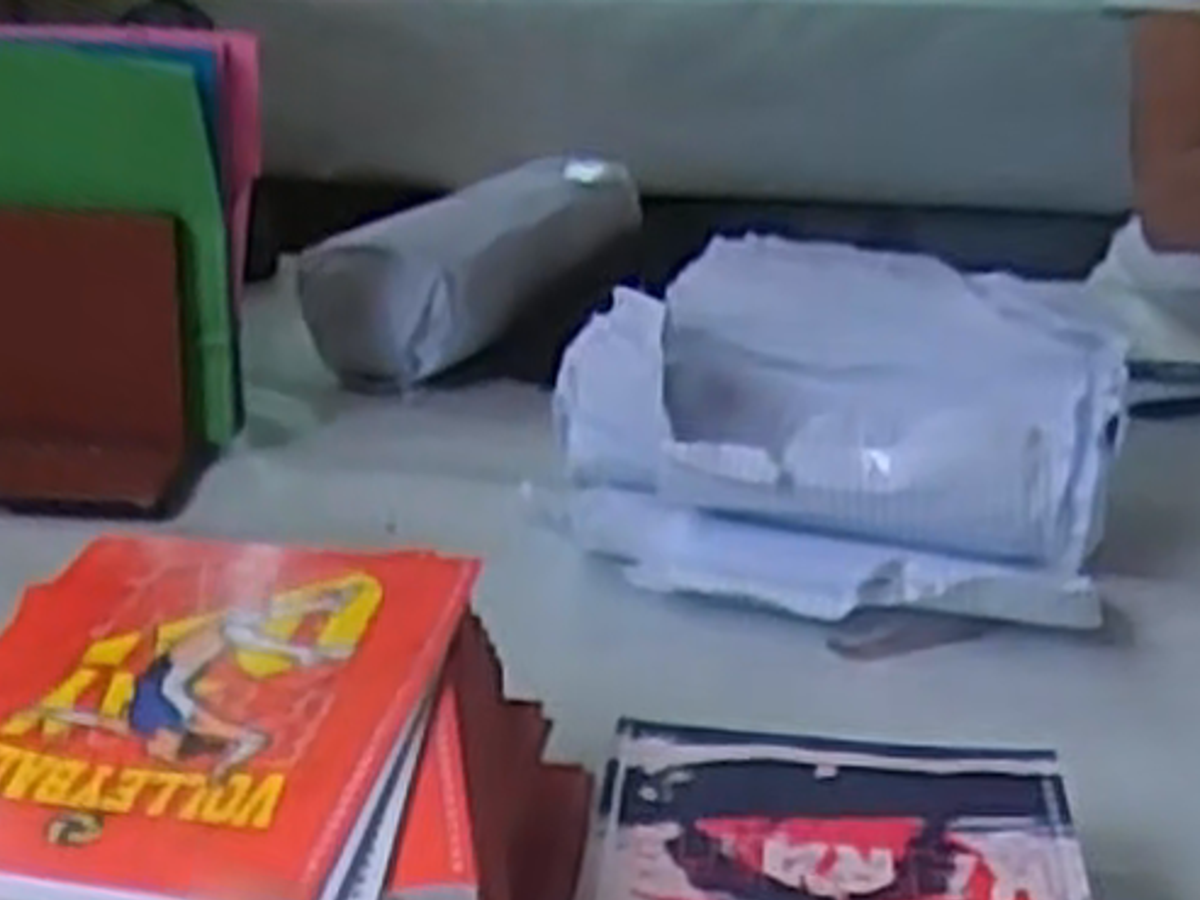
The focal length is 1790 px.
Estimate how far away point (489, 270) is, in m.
1.109
